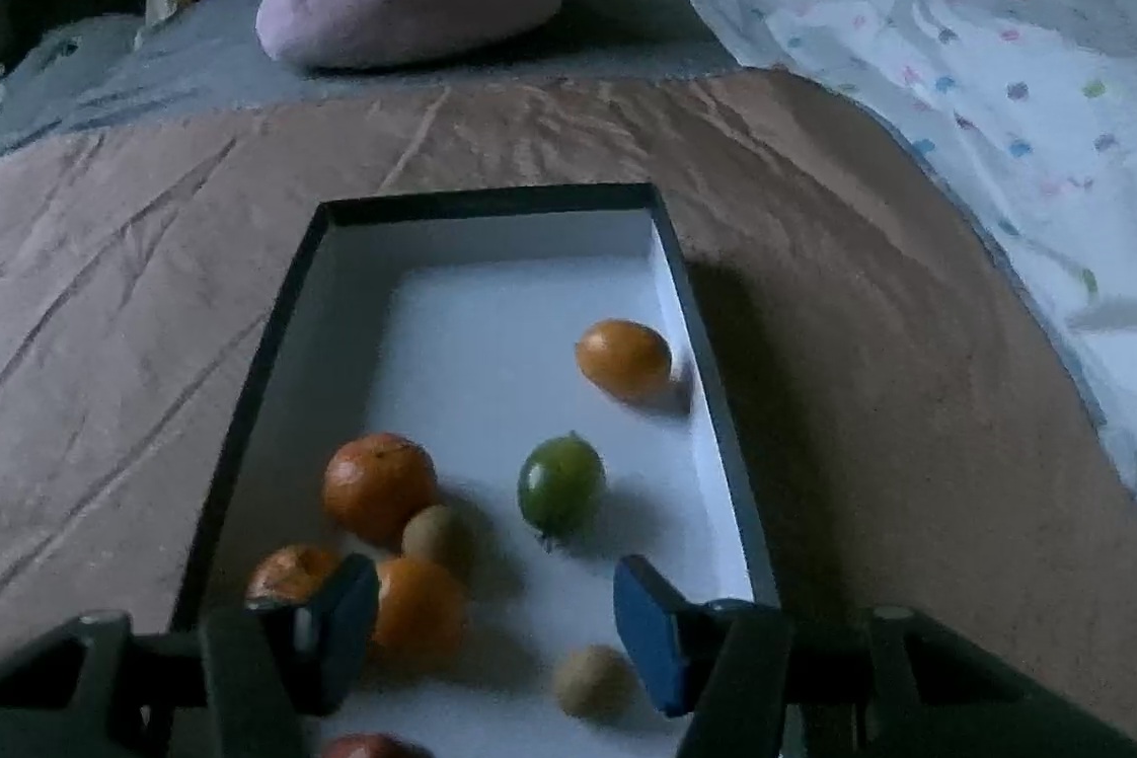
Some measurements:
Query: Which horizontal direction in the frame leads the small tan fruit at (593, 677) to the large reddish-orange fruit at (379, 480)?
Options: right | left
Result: left
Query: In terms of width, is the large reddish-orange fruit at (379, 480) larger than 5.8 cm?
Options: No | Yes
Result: No
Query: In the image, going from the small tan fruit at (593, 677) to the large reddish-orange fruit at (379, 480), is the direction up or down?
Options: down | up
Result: up
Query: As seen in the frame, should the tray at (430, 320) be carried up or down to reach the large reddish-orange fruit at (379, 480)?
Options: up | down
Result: down
